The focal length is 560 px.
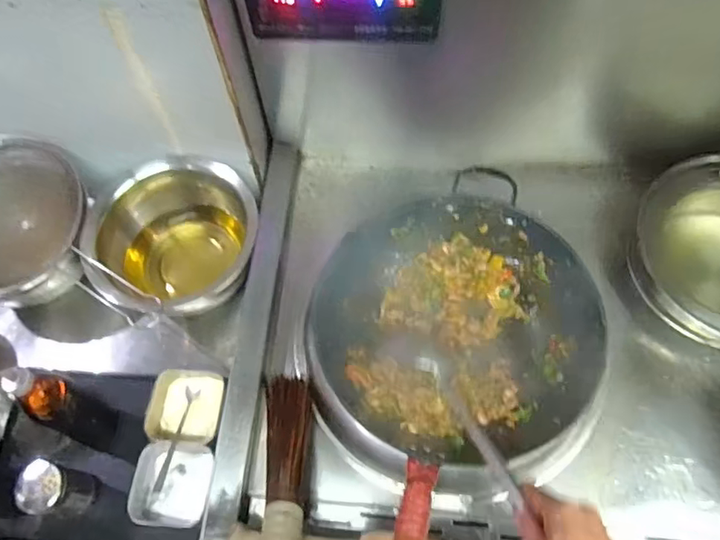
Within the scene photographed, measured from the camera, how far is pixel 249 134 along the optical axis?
893 mm

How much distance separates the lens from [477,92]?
112.7 cm

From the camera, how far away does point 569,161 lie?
985mm

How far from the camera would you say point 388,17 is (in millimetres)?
737

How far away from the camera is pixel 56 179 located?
2.964 ft

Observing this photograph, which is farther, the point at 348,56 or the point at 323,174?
the point at 348,56

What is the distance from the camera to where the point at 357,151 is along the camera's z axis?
1.035m

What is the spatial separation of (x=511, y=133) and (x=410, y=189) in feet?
0.776

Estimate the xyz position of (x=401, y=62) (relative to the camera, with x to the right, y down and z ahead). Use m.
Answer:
(0.085, -0.426, 1.166)

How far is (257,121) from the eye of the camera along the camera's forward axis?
0.917 metres

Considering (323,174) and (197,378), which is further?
(323,174)

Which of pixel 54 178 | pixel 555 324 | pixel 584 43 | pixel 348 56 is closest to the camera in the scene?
pixel 555 324

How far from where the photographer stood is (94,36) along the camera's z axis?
0.713m

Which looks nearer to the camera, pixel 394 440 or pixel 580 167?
pixel 394 440

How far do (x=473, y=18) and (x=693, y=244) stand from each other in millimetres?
594

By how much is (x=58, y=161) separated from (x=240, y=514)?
603 mm

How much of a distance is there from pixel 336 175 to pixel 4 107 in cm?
54.5

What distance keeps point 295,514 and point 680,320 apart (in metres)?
0.621

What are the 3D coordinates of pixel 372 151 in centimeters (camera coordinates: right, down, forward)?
(2.3, -21.8, 104.3)

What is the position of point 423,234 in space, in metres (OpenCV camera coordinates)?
(0.095, -0.054, 0.852)

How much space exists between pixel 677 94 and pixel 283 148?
652 millimetres

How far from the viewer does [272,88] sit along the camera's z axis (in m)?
0.997

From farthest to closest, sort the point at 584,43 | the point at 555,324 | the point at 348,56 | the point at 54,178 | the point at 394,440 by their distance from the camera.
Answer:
the point at 348,56, the point at 584,43, the point at 54,178, the point at 555,324, the point at 394,440
